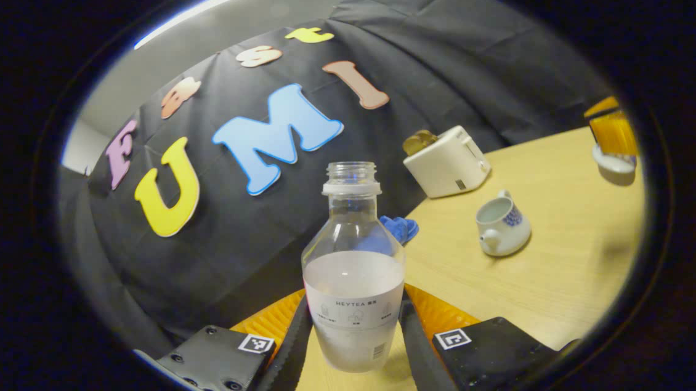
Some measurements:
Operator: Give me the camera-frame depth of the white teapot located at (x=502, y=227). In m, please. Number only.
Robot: 0.202
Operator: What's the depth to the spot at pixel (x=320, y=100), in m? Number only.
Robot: 0.647
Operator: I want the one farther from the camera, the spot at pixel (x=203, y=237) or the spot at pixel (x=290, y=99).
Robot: spot at pixel (x=290, y=99)
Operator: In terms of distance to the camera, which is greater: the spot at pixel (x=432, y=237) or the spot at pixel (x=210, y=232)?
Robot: spot at pixel (x=210, y=232)
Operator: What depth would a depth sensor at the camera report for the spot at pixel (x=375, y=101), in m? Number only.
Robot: 0.684
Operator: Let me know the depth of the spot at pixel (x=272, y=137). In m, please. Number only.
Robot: 0.597
